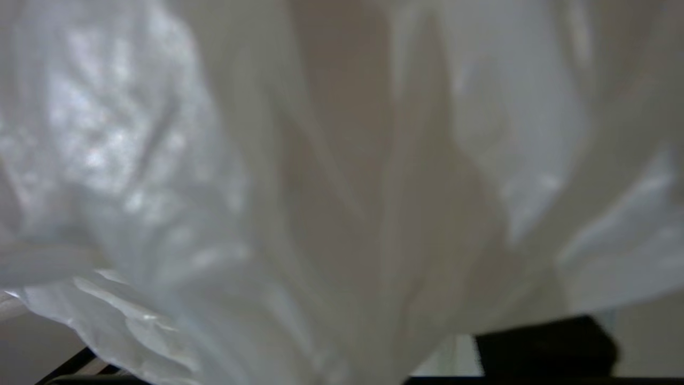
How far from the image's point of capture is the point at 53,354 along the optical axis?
2.542ft
